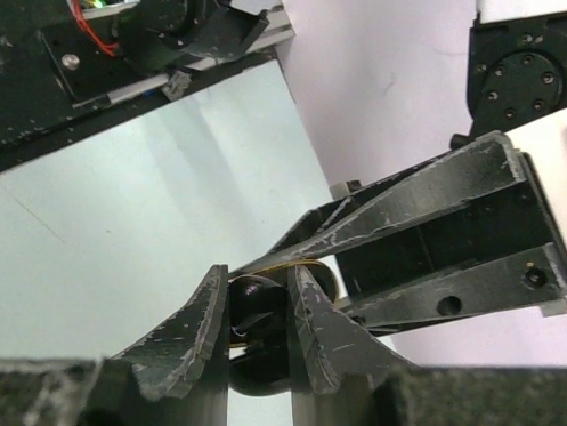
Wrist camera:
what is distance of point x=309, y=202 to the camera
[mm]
Around 714 mm.
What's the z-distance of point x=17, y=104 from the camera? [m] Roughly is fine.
It's roughly 0.40 m from the lens.
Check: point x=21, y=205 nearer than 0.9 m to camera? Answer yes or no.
Yes
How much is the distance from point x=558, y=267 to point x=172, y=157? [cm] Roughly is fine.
Approximately 42 cm.
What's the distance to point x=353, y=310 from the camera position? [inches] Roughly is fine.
Around 8 in.
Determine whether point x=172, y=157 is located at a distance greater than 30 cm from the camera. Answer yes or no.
Yes
